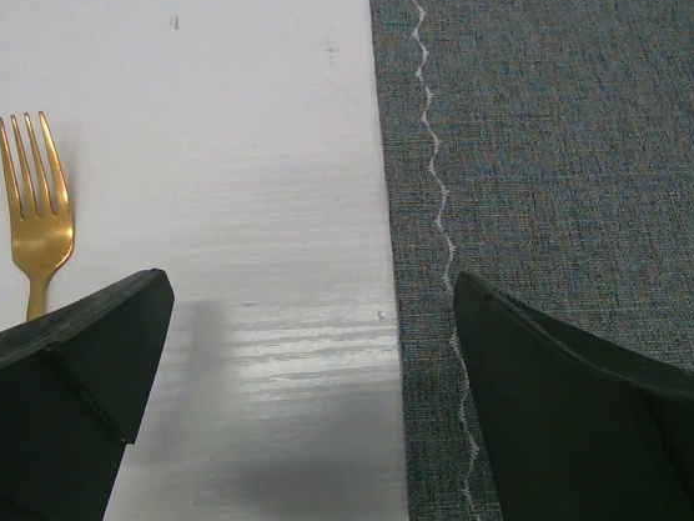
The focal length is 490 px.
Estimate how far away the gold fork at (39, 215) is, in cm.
18.5
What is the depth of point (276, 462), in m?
0.162
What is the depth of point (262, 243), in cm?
18.8
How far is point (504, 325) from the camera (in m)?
0.109
